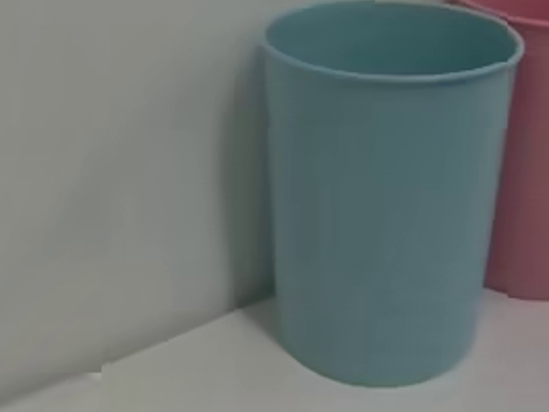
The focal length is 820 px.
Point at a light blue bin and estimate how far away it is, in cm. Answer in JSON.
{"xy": [384, 158], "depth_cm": 46.5}
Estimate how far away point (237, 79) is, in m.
0.55
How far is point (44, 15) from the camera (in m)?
0.45
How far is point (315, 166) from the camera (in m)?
0.48
